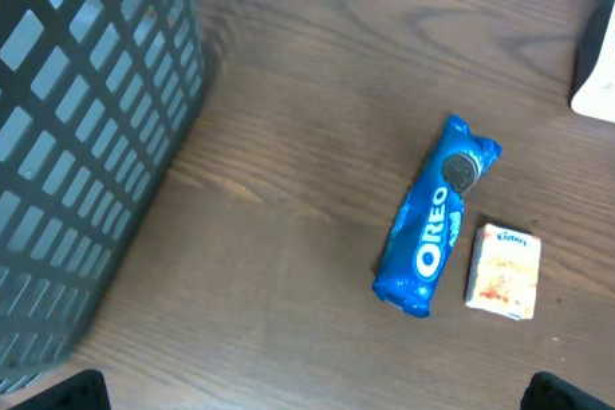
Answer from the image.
To line the gripper up with the blue Oreo pack at (424, 233), it needs to move 9.8 cm right.
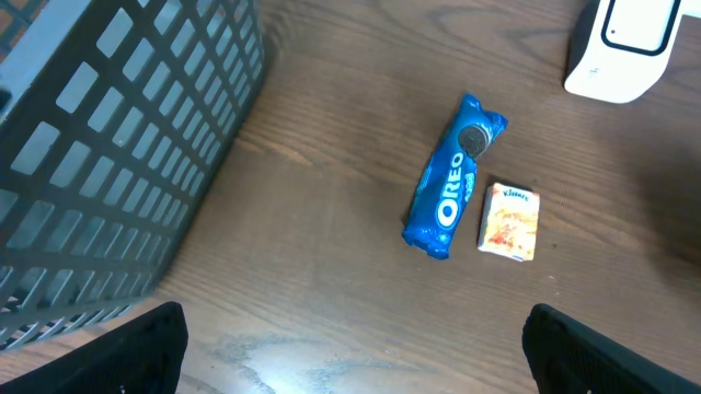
To line the gripper up with the blue biscuit packet at (446, 185), it needs to move 10.0 cm right.
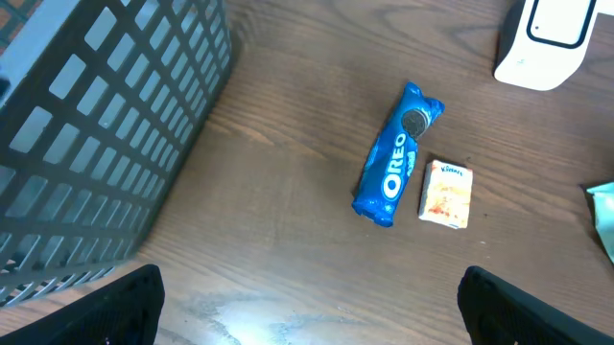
To line the gripper up with the blue Oreo pack at (389, 166), it needs to move 9.8 cm right.
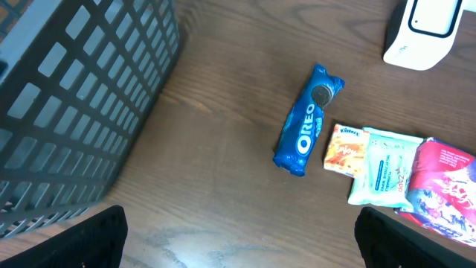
To line the gripper up with the small orange packet at (349, 138), it needs to move 16.9 cm right.
